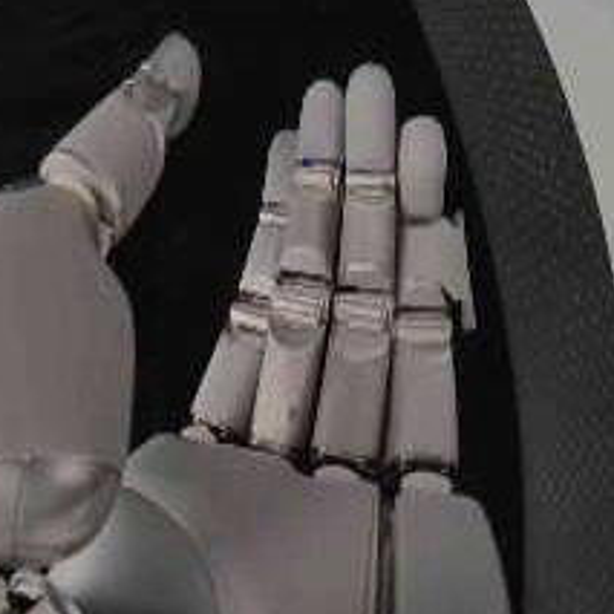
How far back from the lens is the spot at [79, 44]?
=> 0.553m
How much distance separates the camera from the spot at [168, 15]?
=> 0.564m
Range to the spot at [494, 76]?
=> 0.267m
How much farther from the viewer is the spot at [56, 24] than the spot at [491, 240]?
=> 0.228m
